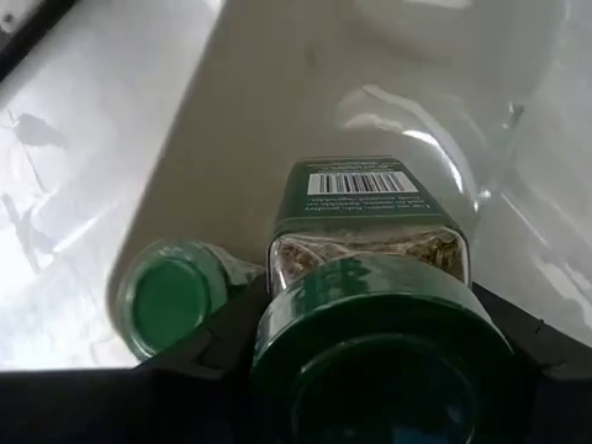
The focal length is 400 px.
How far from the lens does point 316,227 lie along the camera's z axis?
0.09 m

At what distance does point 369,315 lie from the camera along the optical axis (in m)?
0.06

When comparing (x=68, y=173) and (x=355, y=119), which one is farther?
(x=68, y=173)

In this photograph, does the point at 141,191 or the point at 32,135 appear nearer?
the point at 141,191

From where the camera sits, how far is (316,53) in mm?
239

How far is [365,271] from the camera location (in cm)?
6.6

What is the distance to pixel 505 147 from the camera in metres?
0.20

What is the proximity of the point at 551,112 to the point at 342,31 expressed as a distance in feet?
0.41

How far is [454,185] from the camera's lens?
20.7cm

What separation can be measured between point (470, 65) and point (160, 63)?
225mm

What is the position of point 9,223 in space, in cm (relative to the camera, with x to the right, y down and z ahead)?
(-24.3, 0.2, 35.6)

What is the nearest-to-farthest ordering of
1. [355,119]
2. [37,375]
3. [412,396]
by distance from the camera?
[37,375] < [412,396] < [355,119]

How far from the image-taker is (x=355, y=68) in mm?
233

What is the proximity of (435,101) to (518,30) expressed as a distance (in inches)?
2.21

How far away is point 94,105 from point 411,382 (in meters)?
0.35

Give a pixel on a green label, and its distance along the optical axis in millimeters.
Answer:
(360, 212), 90 millimeters

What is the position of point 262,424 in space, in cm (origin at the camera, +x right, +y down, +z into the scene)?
(-0.5, 3.3, 6.4)

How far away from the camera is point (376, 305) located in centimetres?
5.9
